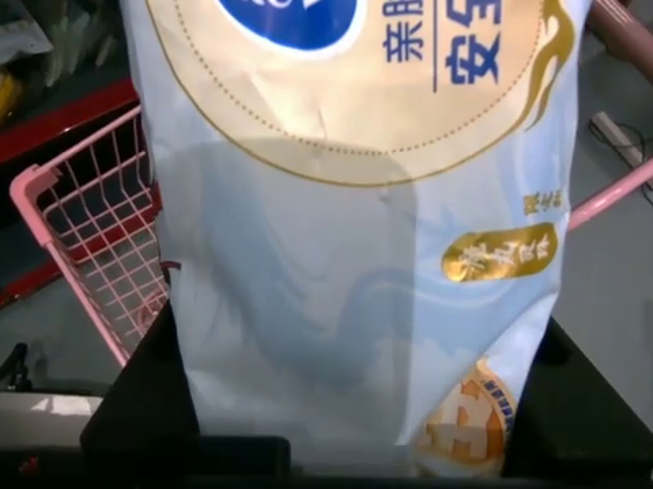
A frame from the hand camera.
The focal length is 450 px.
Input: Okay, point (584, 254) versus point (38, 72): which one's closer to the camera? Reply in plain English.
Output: Point (38, 72), by the look of it.
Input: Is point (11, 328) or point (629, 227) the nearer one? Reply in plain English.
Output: Pretty sure it's point (11, 328).
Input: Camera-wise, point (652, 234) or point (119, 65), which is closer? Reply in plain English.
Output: The nearer one is point (119, 65).
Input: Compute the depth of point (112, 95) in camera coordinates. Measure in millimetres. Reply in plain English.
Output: It's roughly 734 mm from the lens.
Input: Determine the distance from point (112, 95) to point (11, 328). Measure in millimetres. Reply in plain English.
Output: roughly 668 mm
